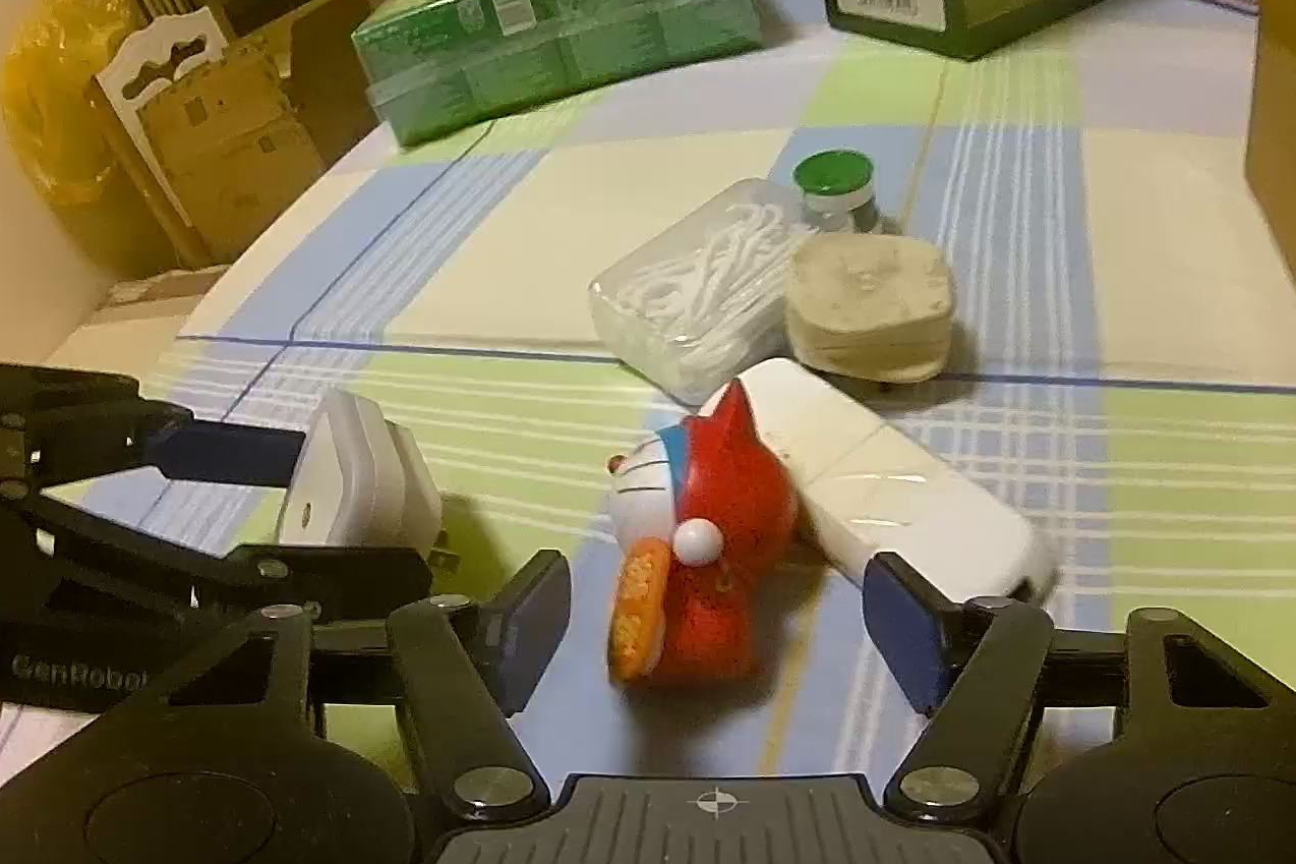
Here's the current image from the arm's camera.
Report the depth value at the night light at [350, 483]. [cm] around 17.2 centimetres
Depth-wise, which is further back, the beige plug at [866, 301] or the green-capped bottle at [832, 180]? the green-capped bottle
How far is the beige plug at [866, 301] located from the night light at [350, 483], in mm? around 147 millimetres
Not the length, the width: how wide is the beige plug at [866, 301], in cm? around 4.8 centimetres
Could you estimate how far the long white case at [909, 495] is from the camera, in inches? around 7.3 inches
